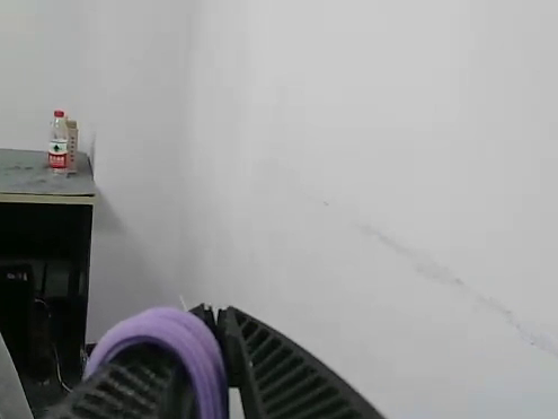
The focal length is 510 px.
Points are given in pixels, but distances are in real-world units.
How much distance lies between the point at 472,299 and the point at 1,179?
59.26 inches

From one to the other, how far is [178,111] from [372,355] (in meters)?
1.185

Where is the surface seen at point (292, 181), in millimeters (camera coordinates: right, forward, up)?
(27, 1009, 56)

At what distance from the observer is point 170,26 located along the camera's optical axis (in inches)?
64.73

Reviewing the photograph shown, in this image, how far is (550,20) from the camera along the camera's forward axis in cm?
54.3

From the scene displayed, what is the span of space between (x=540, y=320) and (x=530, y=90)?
0.781 feet

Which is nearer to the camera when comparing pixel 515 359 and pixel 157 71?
pixel 515 359

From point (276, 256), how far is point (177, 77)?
886mm

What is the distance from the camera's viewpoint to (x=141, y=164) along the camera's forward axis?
1731mm

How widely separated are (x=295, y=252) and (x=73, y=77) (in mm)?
1356

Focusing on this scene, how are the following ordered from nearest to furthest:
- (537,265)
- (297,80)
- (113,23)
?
(537,265) < (297,80) < (113,23)

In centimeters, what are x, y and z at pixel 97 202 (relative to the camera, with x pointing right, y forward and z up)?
(-63.6, 174.6, 2.4)

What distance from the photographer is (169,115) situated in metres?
1.700

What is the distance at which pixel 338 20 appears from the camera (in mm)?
893

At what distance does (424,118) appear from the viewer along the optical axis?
698 millimetres

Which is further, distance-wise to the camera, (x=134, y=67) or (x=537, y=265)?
(x=134, y=67)

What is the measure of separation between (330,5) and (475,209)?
493mm

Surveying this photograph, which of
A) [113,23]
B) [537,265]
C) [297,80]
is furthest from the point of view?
[113,23]

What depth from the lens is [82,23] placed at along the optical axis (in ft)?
6.053

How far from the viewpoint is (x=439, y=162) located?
0.668 metres

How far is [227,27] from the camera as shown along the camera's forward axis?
4.492 feet

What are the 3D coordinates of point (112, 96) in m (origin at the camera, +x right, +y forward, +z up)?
(-0.562, 1.693, 0.380)

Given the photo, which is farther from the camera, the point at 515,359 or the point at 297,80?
the point at 297,80
